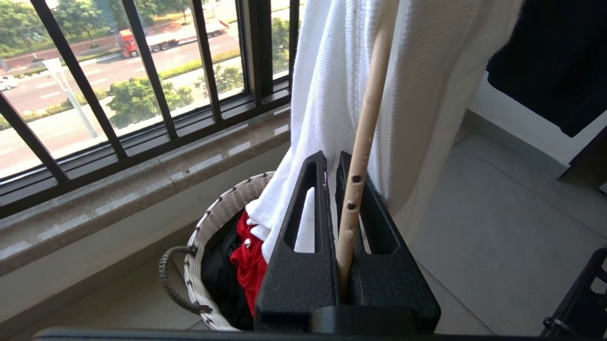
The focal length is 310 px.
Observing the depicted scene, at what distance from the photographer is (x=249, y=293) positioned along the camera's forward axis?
0.60 meters

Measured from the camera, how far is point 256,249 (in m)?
0.63

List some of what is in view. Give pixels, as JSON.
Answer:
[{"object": "cream wire", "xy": [360, 142]}]
